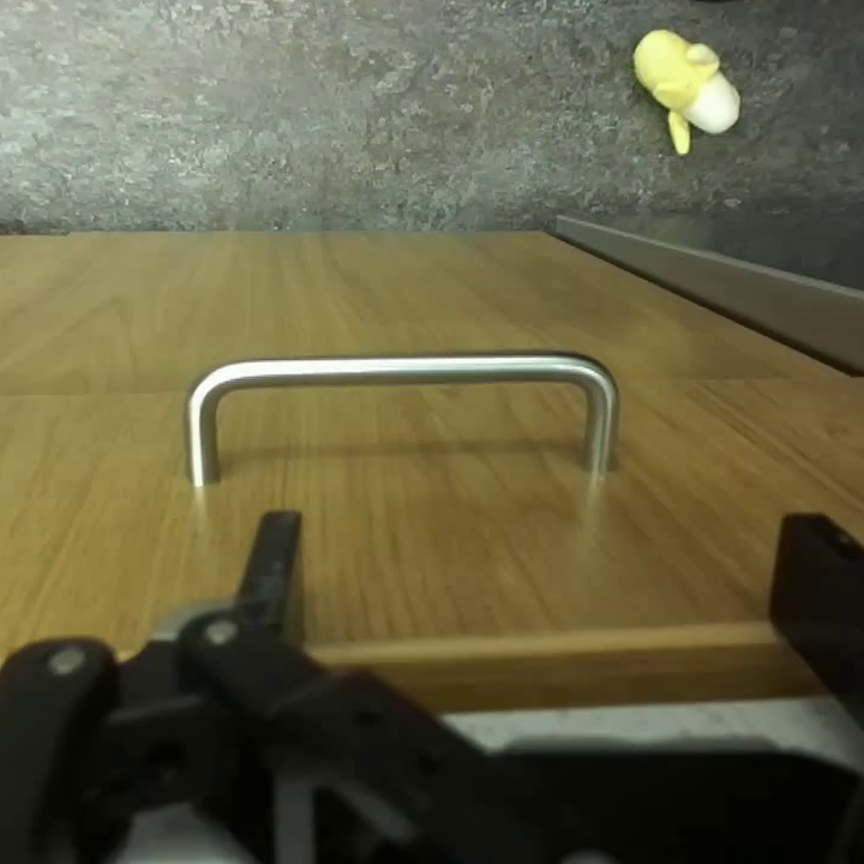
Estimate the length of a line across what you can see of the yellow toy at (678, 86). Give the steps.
Real size ≈ 7.0 cm
Edges: (654, 100), (720, 65)
Size in the image = sqrt((720 - 654)^2 + (100 - 65)^2) = 75 px
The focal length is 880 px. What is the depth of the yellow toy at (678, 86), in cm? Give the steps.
Distance = focal length * real size / size in the image = 880 * 7.0 / 75 = 82.1 cm
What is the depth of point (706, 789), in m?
0.09
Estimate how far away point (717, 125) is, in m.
0.87
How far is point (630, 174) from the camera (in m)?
0.92
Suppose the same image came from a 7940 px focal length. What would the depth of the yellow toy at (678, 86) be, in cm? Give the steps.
Distance = focal length * real size / size in the image = 7940 * 7.0 / 75 = 741.1 cm
